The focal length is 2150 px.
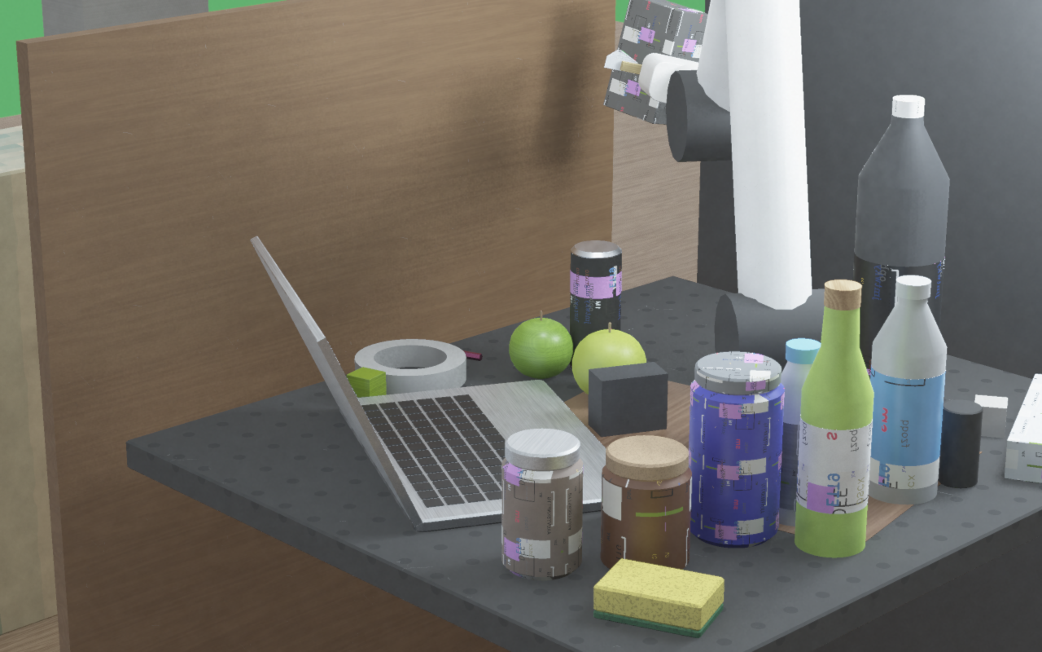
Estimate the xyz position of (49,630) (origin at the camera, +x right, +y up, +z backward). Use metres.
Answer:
(-0.722, -0.465, -3.290)

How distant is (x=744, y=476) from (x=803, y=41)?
2.564ft

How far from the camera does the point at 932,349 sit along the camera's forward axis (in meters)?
1.881

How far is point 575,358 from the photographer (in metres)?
2.158

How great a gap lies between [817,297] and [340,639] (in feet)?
2.624

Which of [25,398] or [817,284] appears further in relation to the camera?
[25,398]

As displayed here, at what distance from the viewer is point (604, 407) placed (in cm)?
206.6

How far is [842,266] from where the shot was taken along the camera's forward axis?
2461mm

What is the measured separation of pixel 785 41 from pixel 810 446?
400mm

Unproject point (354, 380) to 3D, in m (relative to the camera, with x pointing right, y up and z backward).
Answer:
(-0.167, -0.054, -2.156)

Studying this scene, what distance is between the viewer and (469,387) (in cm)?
217.3

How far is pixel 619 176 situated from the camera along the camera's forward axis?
233.41 inches

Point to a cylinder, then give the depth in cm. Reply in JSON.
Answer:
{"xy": [960, 443], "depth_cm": 194.2}

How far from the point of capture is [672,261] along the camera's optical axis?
203.13 inches

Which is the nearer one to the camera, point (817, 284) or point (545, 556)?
point (545, 556)

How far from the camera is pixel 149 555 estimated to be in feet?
7.424

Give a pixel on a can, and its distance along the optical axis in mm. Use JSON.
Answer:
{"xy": [594, 288], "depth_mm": 2207}

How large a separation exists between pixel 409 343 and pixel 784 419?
1.784 ft

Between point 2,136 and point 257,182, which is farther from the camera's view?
point 2,136
